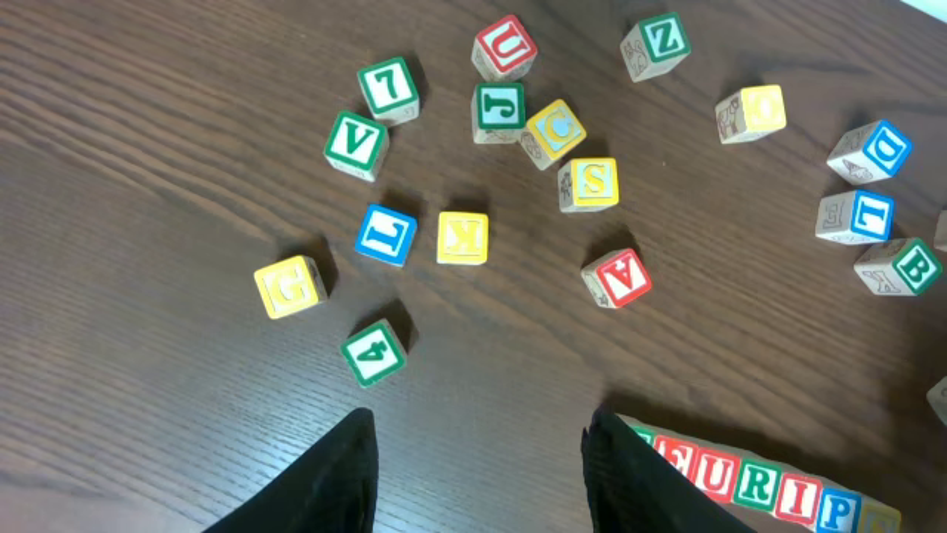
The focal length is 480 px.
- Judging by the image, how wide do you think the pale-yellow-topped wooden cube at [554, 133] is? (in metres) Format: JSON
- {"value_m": 0.038}
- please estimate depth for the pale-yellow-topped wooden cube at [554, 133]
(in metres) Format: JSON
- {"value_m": 0.303}
